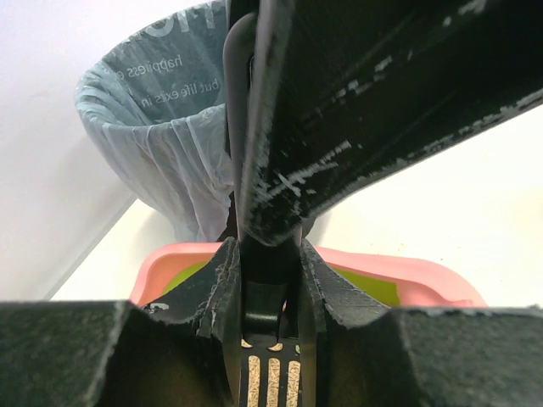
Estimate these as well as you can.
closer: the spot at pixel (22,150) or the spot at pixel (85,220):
The spot at pixel (22,150)
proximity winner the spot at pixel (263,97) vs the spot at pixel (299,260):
The spot at pixel (263,97)
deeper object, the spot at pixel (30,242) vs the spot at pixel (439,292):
The spot at pixel (30,242)
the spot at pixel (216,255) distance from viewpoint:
0.122 m
